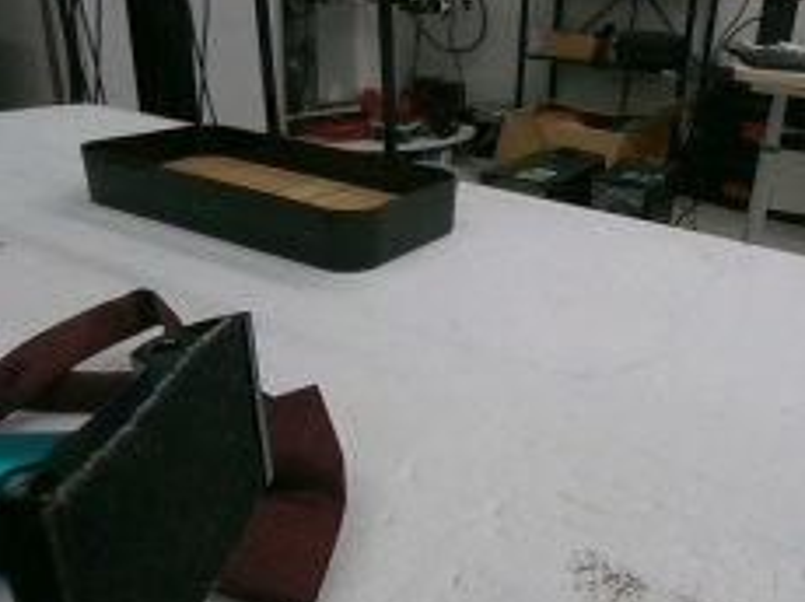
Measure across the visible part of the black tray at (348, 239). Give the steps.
Actual size ≈ 20.1 cm
Edges: (86, 161), (447, 230)
Size in pixels = sqrt((447 - 86)^2 + (230 - 161)^2) = 368 px
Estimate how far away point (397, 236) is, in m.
0.37
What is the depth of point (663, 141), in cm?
283.1
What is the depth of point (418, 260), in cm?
37.4
